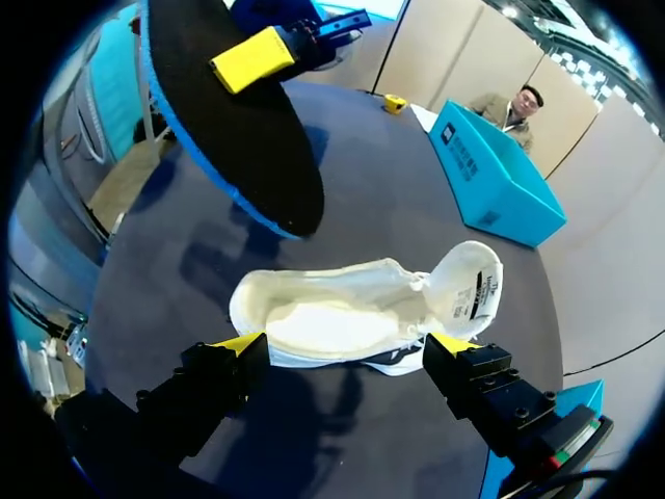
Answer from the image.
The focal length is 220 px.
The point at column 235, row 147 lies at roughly 7 cm from the camera.
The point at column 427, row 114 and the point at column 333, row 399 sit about 91 cm from each other.
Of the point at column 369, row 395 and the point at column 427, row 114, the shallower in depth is the point at column 369, row 395.
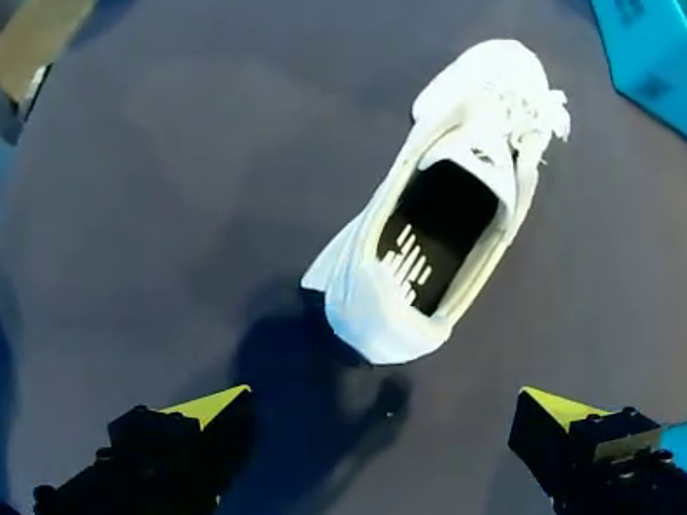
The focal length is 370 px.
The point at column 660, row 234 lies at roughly 30 cm from the camera.
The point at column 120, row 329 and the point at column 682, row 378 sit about 58 cm from each other.
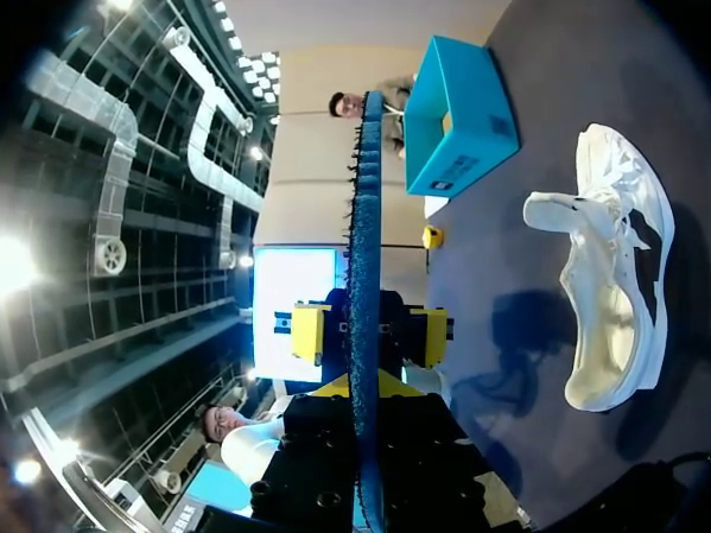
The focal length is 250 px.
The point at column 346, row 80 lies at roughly 184 cm from the camera.
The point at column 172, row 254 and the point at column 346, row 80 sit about 516 cm from each other.
